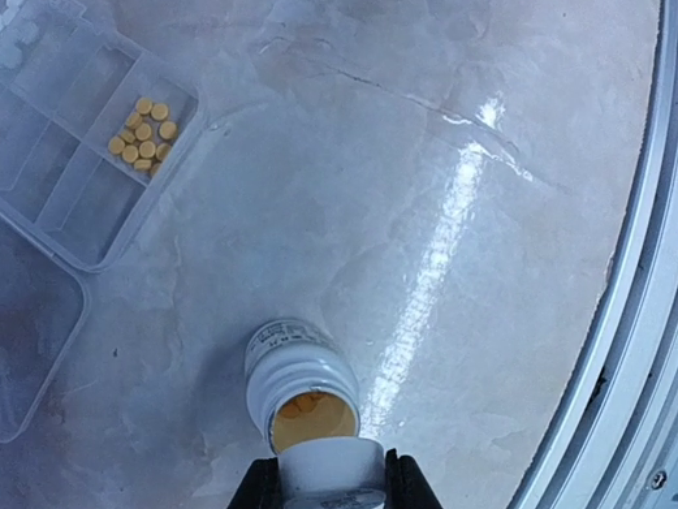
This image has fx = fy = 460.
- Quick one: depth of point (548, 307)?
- Roughly 6.2 inches from the viewpoint.
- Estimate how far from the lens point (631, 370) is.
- 6.4 inches.
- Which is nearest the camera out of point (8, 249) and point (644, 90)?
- Point (8, 249) is closer to the camera.
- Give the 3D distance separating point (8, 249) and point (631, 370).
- They're about 9.7 inches apart.
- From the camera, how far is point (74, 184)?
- Estimated at 5.2 inches.
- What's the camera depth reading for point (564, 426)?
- I'd estimate 6.3 inches.
